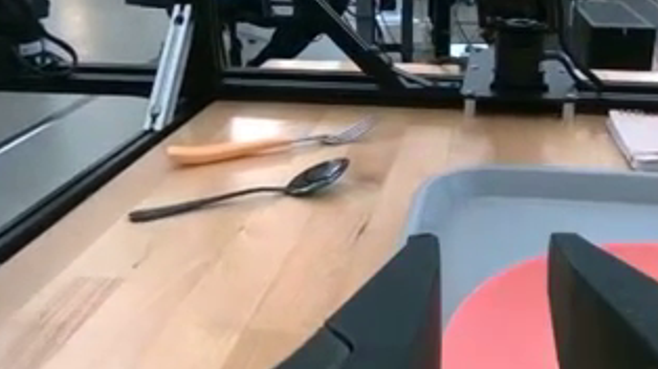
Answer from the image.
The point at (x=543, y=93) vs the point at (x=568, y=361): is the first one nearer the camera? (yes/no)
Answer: No
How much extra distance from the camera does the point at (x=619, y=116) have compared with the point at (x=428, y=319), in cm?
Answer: 59.9 cm
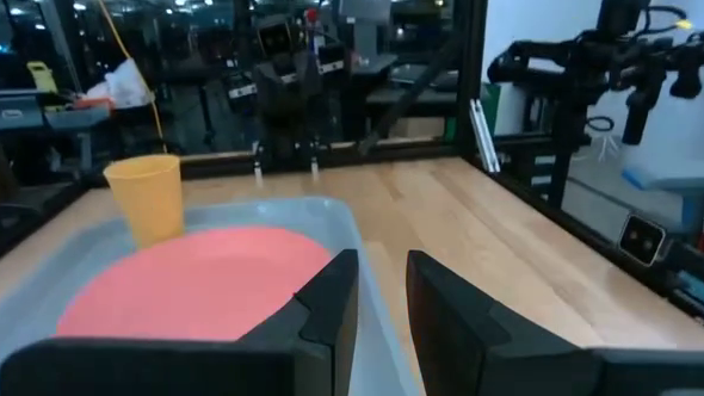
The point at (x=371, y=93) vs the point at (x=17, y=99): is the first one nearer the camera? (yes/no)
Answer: Yes
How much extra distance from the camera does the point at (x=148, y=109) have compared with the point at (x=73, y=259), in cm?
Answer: 168.9 cm
